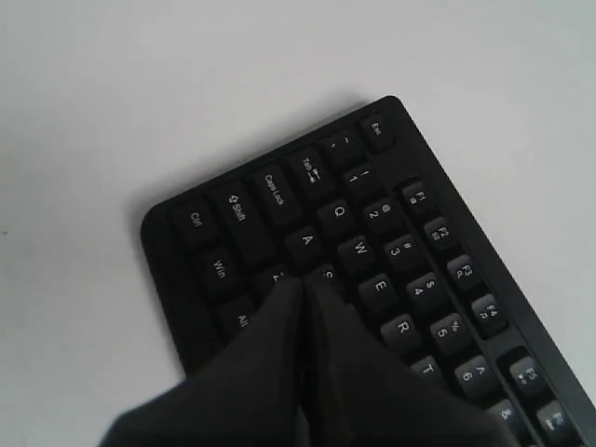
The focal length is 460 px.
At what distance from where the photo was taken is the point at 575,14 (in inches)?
10.56

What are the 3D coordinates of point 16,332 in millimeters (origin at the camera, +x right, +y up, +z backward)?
(-125, -57, -205)

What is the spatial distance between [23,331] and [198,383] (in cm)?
17.8

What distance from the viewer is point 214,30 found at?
0.825 ft

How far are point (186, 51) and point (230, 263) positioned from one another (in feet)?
0.40

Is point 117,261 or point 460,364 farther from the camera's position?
point 117,261

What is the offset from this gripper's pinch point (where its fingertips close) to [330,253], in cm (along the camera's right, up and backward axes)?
(1.3, 1.2, -8.3)

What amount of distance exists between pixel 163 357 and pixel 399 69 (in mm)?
188

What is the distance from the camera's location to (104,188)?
22.5 cm

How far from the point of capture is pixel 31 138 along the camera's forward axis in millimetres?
230

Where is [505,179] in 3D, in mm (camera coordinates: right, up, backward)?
(107, 13, -237)

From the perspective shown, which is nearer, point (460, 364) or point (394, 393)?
point (394, 393)

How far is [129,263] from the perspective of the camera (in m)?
0.22

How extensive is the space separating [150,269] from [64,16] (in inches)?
5.90

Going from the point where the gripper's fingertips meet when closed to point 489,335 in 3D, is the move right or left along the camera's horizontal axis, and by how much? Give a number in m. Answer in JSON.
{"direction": "right", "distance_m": 0.079}

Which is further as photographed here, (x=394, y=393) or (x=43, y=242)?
(x=43, y=242)

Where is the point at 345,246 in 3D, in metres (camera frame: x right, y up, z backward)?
(0.021, -0.018, -0.202)

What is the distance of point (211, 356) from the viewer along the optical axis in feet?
0.63

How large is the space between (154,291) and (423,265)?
0.12 m

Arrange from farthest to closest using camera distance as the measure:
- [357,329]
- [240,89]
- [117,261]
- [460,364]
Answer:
[240,89] → [117,261] → [460,364] → [357,329]

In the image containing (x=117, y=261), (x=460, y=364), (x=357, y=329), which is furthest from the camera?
(x=117, y=261)

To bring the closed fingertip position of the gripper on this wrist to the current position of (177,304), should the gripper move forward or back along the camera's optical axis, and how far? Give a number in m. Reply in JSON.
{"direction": "forward", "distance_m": 0.079}

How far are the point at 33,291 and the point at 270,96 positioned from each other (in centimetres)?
14.7

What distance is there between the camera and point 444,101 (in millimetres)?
247

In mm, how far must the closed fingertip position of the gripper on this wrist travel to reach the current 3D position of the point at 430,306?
94

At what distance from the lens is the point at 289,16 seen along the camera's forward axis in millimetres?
256

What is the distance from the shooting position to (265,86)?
0.24 metres
